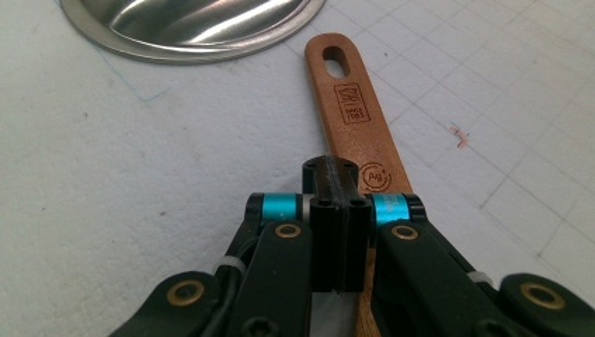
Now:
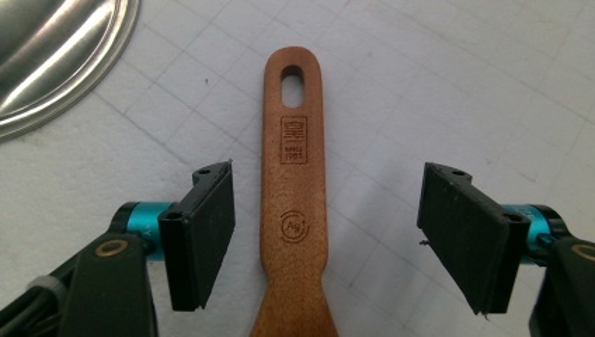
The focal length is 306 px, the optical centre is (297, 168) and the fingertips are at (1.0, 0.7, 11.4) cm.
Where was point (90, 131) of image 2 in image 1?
[278, 70]
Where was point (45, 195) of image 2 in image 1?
[233, 112]
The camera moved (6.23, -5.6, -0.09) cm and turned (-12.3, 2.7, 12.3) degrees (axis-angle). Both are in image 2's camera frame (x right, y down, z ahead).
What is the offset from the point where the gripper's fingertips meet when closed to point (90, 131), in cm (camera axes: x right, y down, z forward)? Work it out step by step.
Same point in image 1: (278, 70)
Lens distortion: small
Corrected for the turn = (278, 70) rotated by (12.3, -2.7, -12.3) degrees = (231, 0)
Disparity in x = 231 - 90 = 141 px
Pixels from centre = 231 - 297 = -66 px
Depth = (focal length × move right - pixels from centre × move ahead) / disparity = (306 × 6.23 - (-66) × (-0.09)) / 141 = (1906.38 - 5.94) / 141 = 1900.44 / 141 = 13.5 cm
Right of the camera ≈ -9.3 cm
Down from the camera ≈ -1.7 cm
Offset = (right, down, depth) - fingertips = (-9.3, -1.7, 13.5) - (1.0, 0.7, 11.4) = (-10.3, -2.4, 2.1) cm
Between the fingers? no
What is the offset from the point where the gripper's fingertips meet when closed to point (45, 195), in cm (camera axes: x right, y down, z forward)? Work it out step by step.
Same point in image 1: (233, 112)
Lens distortion: small
Corrected for the turn = (233, 112) rotated by (12.3, -2.7, -12.3) degrees = (195, 58)
Disparity in x = 195 - 45 = 150 px
Pixels from centre = 195 - 297 = -102 px
Depth = (focal length × move right - pixels from centre × move ahead) / disparity = (306 × 6.23 - (-102) × (-0.09)) / 150 = (1906.38 - 9.18) / 150 = 1897.2 / 150 = 12.6 cm
Right of the camera ≈ -10.5 cm
Down from the camera ≈ 1.2 cm
Offset = (right, down, depth) - fingertips = (-10.5, 1.2, 12.6) - (1.0, 0.7, 11.4) = (-11.5, 0.5, 1.2) cm
Between the fingers? no
